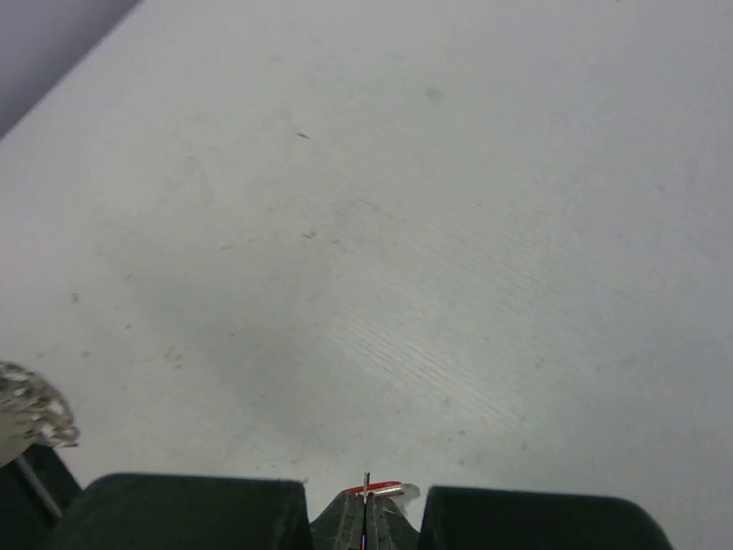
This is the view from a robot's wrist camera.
Query: which is nearer, the spot at column 534, row 321 or the spot at column 308, row 221
Result: the spot at column 534, row 321
Query: which is nearer, the spot at column 126, row 67 or the spot at column 253, row 85
Result: the spot at column 253, row 85
Query: which is nearer, the spot at column 47, row 319 or the spot at column 462, row 133
Result: the spot at column 462, row 133
